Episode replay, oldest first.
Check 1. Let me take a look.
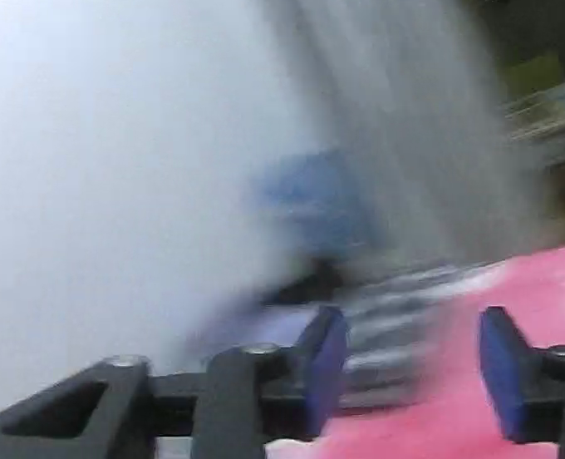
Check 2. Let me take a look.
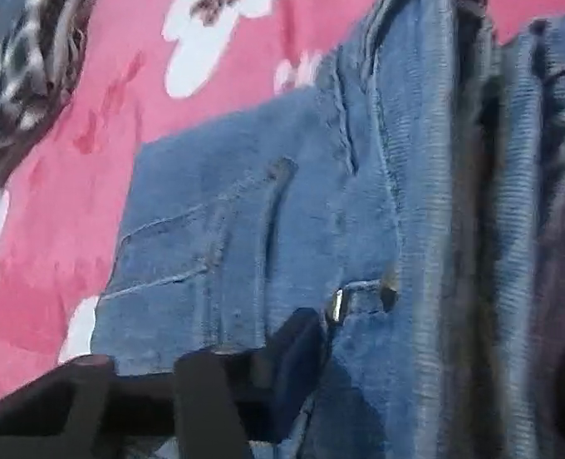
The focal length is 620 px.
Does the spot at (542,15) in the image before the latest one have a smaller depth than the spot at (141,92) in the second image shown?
No.
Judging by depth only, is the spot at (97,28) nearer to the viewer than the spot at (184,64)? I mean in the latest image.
No.
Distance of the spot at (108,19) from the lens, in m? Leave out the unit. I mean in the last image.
0.73
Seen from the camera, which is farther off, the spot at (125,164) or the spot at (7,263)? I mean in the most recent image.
spot at (7,263)
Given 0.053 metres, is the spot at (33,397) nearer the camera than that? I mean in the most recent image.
No.
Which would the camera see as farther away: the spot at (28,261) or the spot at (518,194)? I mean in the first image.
spot at (518,194)
